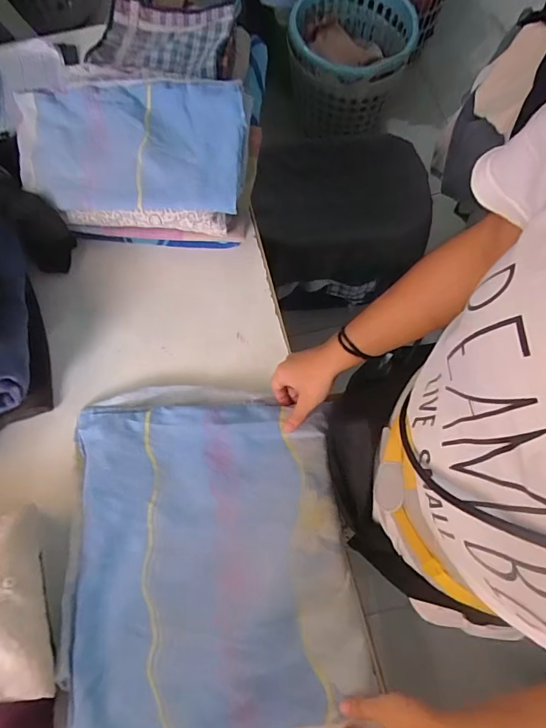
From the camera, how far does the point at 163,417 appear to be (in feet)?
1.821

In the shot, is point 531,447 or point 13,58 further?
point 13,58

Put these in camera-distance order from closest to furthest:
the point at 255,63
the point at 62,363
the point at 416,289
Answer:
the point at 416,289 < the point at 62,363 < the point at 255,63

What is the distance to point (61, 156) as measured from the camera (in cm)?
60.0

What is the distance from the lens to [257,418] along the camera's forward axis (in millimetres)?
542

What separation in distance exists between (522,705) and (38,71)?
1.096m

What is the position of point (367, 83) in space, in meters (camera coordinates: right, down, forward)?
(0.270, -0.806, 1.294)

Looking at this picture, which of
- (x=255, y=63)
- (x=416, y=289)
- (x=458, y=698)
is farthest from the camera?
(x=458, y=698)

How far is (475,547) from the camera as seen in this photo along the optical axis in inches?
9.84

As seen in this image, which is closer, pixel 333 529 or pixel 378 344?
pixel 378 344

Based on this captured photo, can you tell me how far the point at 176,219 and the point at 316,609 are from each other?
0.515 m

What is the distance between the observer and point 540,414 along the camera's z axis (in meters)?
0.197

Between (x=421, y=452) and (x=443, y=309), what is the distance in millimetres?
173

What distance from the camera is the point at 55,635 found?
460mm

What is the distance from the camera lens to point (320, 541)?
1.625 ft

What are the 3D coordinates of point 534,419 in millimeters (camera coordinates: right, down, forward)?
(118, 25, 199)

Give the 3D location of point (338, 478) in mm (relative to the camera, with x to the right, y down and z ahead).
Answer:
(76, 134, 508)

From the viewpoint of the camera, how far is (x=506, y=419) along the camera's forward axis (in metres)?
0.212

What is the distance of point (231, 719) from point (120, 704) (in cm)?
11.8

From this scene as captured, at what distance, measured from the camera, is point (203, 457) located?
53.0 centimetres

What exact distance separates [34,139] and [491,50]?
2.220 m

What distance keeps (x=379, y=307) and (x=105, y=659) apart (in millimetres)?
473

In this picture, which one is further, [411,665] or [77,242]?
[411,665]
